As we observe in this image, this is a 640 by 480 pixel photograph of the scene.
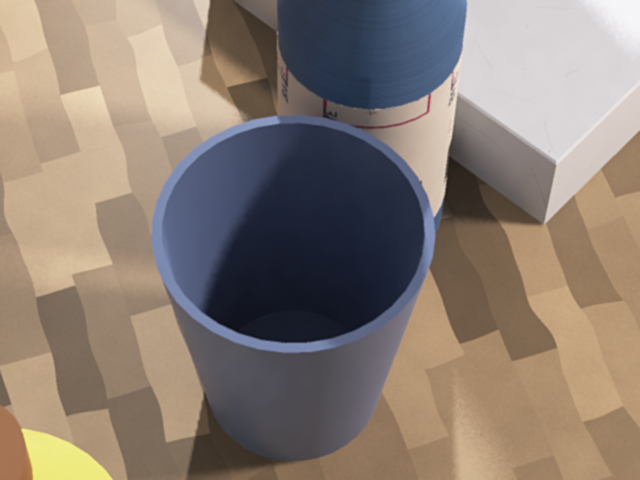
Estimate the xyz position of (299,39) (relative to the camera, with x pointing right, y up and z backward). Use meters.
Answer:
(-0.006, 0.060, -0.542)

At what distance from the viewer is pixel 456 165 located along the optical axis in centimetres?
65.5

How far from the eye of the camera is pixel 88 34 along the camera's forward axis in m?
0.686

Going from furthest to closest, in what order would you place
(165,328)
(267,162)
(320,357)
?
(165,328), (267,162), (320,357)

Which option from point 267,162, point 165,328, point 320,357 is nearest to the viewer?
point 320,357

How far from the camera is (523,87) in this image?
627 mm

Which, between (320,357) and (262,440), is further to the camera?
(262,440)

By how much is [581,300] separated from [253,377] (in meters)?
0.148

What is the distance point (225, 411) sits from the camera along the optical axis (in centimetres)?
57.1

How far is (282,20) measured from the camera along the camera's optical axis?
0.548m

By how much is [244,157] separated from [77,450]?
135mm

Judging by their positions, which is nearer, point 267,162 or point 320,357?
point 320,357

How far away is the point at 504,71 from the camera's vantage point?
63.1 centimetres

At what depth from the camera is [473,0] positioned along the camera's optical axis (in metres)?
0.648

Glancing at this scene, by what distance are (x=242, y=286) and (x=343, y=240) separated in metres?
0.040

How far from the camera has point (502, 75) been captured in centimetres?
63.0

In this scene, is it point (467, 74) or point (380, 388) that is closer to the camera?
point (380, 388)

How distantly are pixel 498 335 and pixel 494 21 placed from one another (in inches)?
4.46

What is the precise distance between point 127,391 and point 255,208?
3.17 inches

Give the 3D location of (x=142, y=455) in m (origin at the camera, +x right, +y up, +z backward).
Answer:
(-0.058, -0.070, -0.591)

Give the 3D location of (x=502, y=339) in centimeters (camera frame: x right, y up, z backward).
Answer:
(6.2, -3.4, -61.6)

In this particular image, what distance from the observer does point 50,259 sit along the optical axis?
631 mm

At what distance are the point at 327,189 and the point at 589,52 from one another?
125 millimetres
